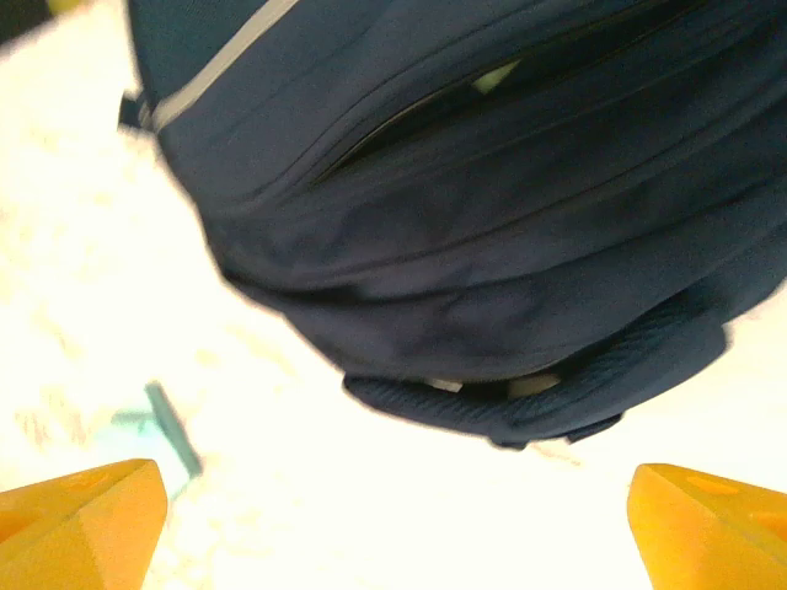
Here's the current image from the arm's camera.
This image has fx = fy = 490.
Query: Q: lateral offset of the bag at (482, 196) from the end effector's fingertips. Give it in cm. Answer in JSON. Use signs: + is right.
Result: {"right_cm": 3}
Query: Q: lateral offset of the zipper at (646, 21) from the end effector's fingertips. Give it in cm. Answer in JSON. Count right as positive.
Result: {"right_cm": 7}
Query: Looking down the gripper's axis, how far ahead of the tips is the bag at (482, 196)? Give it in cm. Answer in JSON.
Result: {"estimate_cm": 9}
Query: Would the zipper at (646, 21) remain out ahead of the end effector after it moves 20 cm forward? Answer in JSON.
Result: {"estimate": false}
